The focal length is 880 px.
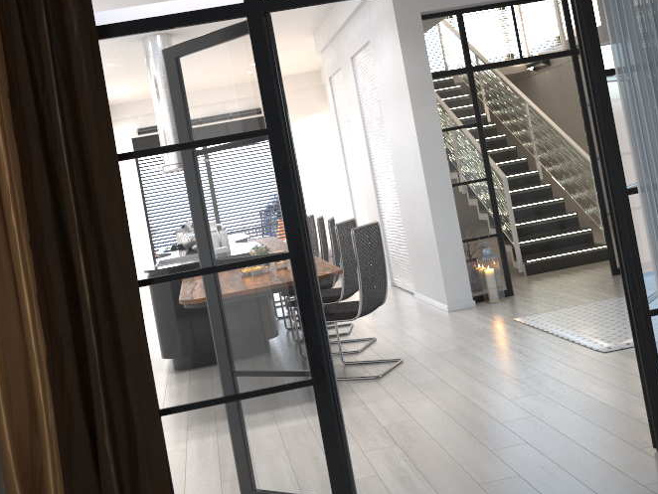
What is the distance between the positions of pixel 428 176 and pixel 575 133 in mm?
5720

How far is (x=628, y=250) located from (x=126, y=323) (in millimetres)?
2115

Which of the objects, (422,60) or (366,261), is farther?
(422,60)

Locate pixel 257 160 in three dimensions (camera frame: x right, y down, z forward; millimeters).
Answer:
(-290, -353, 3573)

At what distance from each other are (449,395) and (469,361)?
793mm

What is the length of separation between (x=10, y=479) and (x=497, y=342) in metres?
4.10

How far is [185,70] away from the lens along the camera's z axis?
3509 mm

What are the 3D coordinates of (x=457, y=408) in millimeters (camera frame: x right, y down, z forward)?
(708, 885, 5019)

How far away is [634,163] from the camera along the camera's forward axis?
353 centimetres

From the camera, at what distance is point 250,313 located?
11.8ft

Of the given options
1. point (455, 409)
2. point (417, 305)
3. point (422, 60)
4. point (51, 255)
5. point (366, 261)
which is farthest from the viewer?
point (417, 305)

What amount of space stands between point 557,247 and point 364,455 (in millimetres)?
5794

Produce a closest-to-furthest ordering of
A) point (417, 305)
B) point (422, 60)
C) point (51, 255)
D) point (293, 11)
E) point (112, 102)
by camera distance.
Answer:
point (51, 255) → point (112, 102) → point (422, 60) → point (417, 305) → point (293, 11)

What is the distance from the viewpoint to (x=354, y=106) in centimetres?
1047

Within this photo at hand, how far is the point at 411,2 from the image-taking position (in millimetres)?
7856

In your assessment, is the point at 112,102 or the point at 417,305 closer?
the point at 112,102

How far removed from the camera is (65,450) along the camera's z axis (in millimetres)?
3204

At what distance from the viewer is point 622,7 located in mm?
3488

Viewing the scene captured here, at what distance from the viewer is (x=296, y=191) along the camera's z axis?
3584mm

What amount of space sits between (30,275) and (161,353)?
0.65 metres

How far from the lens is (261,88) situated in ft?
11.6

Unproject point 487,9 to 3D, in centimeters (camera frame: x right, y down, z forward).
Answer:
(148, -222, 815)

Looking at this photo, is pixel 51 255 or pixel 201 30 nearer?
pixel 51 255
